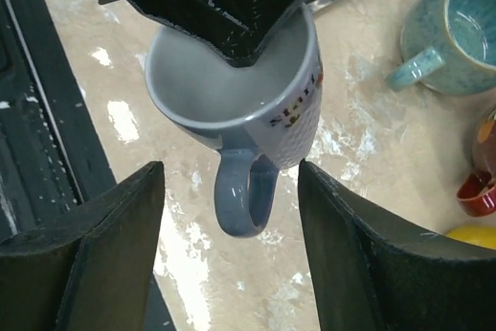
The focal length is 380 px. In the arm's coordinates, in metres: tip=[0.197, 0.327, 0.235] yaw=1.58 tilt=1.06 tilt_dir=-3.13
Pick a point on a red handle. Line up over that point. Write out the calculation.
Red handle: at (482, 195)
Where the gripper would land: (230, 169)
Error right in the image ≈ 0.198 m
Error up in the image ≈ -0.011 m
Image right, in the arm's axes = (cos(yaw), sin(yaw)) = (cos(1.58), sin(1.58)) = (-0.009, 1.000)
Image up, in the arm's axes = (-sin(yaw), cos(yaw)) = (-1.000, -0.009)
Move = error right × image right + error up × image up = 0.198 × (-0.009, 1.000) + (-0.011) × (-1.000, -0.009) = (0.009, 0.198) m
New position = tip + move = (0.197, 0.327) + (0.009, 0.198) = (0.206, 0.525) m
Distance to move = √(0.009² + 0.198²) = 0.198 m
Lined up already (within 0.02 m)? 0.198 ≥ 0.02, so no
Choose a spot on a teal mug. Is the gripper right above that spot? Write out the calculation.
Teal mug: at (467, 32)
Where the gripper would land: (230, 169)
Error right in the image ≈ 0.235 m
Error up in the image ≈ 0.149 m
Image right, in the arm's axes = (cos(yaw), sin(yaw)) = (cos(1.58), sin(1.58)) = (-0.009, 1.000)
Image up, in the arm's axes = (-sin(yaw), cos(yaw)) = (-1.000, -0.009)
Move = error right × image right + error up × image up = 0.235 × (-0.009, 1.000) + 0.149 × (-1.000, -0.009) = (-0.151, 0.234) m
New position = tip + move = (0.197, 0.327) + (-0.151, 0.234) = (0.046, 0.561) m
Distance to move = √((-0.151)² + 0.234²) = 0.278 m
Lined up (within 0.02 m)? 0.278 ≥ 0.02, so no
